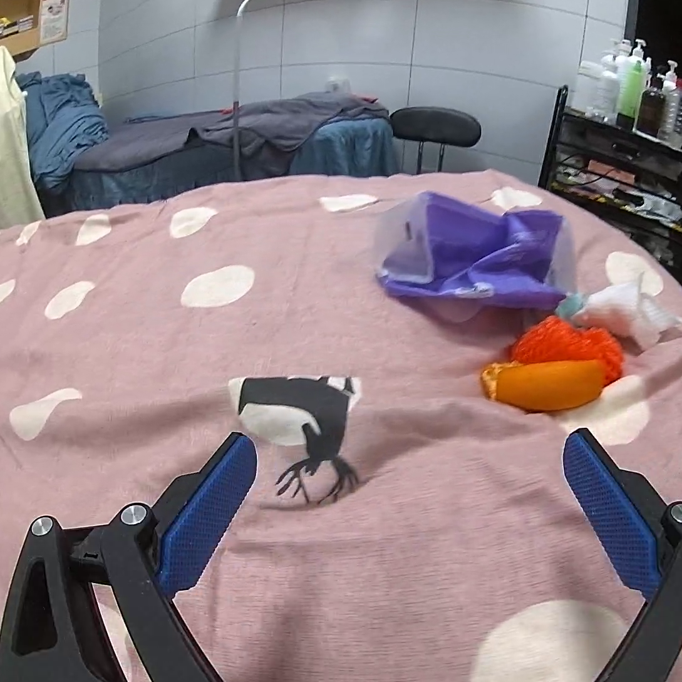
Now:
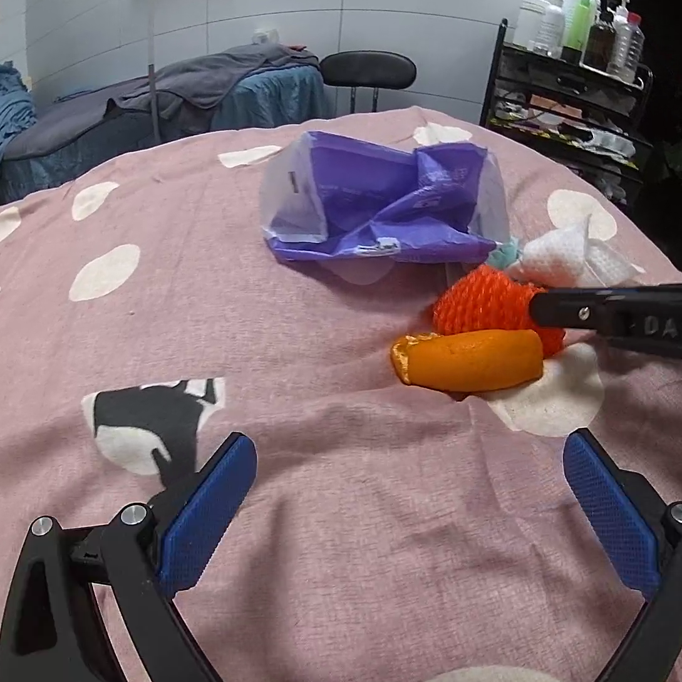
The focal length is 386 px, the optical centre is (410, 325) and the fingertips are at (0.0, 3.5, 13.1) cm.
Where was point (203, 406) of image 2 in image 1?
[348, 395]
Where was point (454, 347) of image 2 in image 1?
[533, 374]
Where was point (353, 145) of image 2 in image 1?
[457, 205]
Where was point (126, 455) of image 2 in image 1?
[274, 429]
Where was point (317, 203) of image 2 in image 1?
[427, 250]
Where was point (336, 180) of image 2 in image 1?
[443, 233]
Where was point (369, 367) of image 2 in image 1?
[465, 385]
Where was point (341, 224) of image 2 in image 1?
[442, 270]
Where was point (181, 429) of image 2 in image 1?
[329, 410]
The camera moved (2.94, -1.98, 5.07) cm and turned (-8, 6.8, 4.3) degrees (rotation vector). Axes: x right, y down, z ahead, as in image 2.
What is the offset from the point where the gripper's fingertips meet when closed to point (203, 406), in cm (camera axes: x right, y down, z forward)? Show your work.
In image 1: (348, 395)
Lens distortion: too large to triangulate
Estimated depth ≈ 13.2 cm
Right of the camera ≈ -8.1 cm
Down from the camera ≈ 3.1 cm
From the fingertips = (right, down, depth) − fingertips = (-8.1, 3.1, 13.2) − (0.0, 3.5, 13.1) = (-8.1, -0.4, 0.1) cm
Between the fingers? no
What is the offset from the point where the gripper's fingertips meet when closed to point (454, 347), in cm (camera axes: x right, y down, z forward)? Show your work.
In image 1: (533, 374)
Lens distortion: small
Corrected for the turn = (533, 374) rotated by (8, -6.8, -4.3) degrees = (485, 312)
Shift in y = 312 − 347 = -35 px
Pixels from centre = 312 − 325 = -13 px
Depth = (focal length × move down − pixels from centre × move ahead) / shift = (386 × (-1.98) − (-13) × 5.07) / (-35) = (-764.28 − (-65.91)) / (-35) = -698.37 / (-35) = 20.0 cm
Right of the camera = (x − centre x) × depth / focal length = (454 − 410) × 20.0 / 386 = 2.3 cm
Down from the camera = (y − centre y) × depth / focal length = (347 − 325) × 20.0 / 386 = 1.1 cm
From the fingertips = (right, down, depth) − fingertips = (2.3, 1.1, 20.0) − (0.0, 3.5, 13.1) = (2.3, -2.4, 6.9) cm
Between the fingers? no
